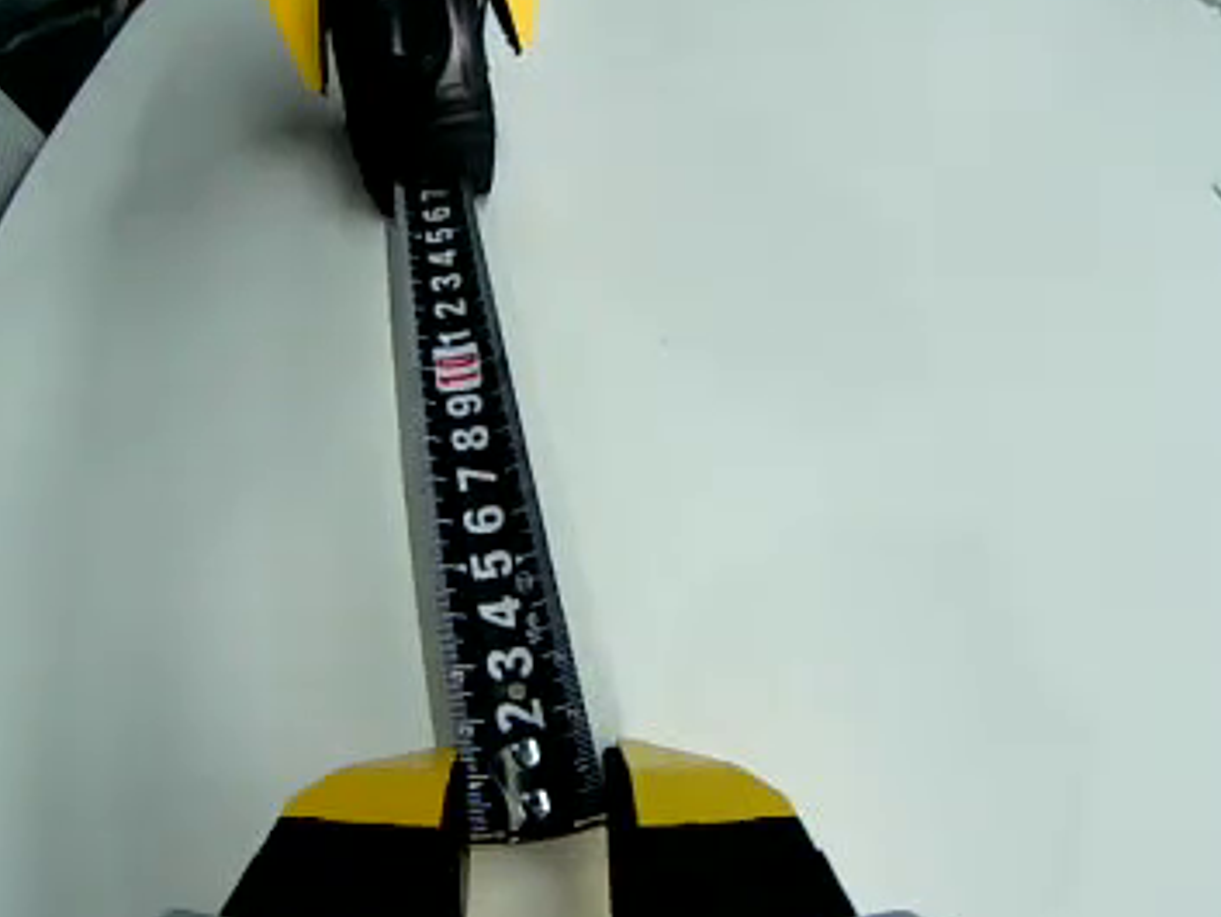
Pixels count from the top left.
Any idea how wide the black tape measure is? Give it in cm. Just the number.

2.4

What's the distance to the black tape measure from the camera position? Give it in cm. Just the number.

13.2

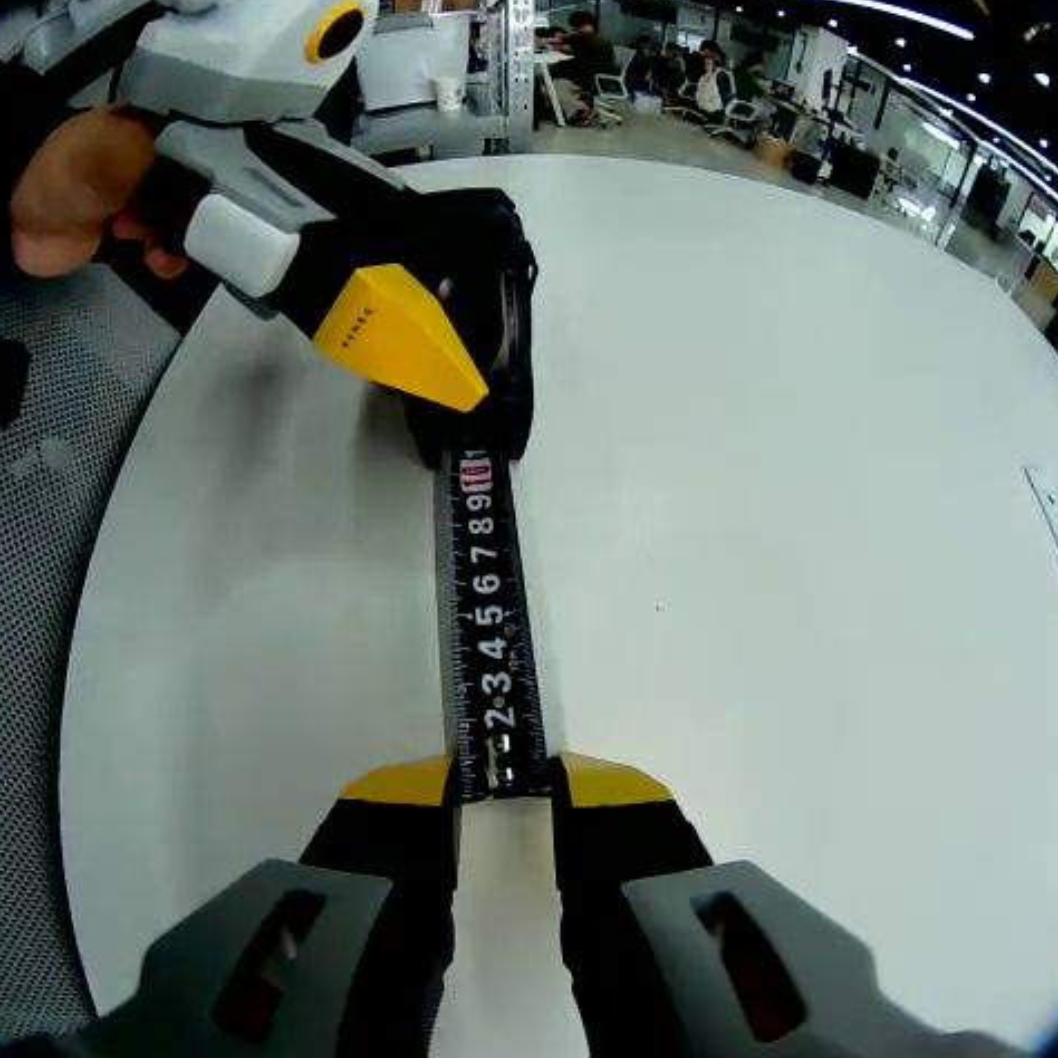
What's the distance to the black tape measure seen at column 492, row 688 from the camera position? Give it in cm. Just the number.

12.3

